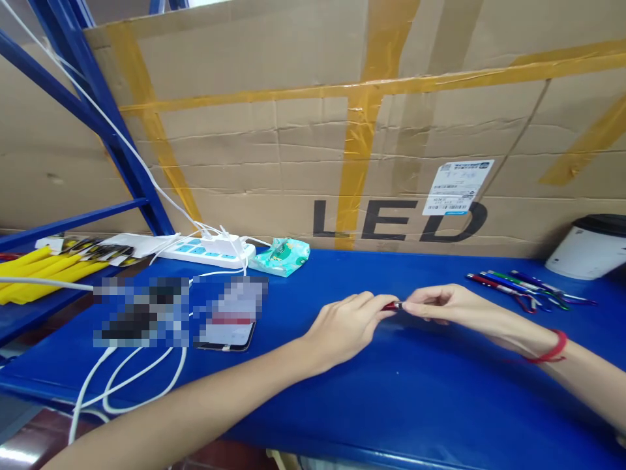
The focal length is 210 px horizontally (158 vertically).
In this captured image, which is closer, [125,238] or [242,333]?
[242,333]

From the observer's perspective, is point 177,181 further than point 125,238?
No

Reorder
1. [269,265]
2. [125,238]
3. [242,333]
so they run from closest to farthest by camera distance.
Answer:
[242,333] → [269,265] → [125,238]

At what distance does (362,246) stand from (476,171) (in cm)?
26.7

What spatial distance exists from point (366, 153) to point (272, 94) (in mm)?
201

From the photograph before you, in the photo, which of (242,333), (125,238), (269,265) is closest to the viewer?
(242,333)

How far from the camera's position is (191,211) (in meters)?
0.463

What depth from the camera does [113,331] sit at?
0.254 metres

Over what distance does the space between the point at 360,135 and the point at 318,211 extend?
7.60 inches

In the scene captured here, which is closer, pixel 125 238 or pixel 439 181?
pixel 439 181

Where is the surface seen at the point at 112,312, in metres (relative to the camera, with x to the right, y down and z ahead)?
(-0.286, 0.148, 0.252)

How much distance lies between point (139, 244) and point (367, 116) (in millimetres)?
595

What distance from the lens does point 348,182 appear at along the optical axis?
41.9 cm

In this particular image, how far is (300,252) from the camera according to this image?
0.466 metres

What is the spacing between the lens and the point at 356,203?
17.72 inches

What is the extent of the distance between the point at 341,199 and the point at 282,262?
0.214 m

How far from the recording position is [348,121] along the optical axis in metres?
0.349

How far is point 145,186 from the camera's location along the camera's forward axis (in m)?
0.404

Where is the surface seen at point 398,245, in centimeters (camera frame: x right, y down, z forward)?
(19.2, 3.2, 51.0)

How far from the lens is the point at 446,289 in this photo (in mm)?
280

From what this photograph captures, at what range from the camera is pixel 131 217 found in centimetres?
51.5

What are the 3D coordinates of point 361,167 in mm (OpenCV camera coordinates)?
(86, -164, 400)

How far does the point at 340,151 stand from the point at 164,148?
0.346 m
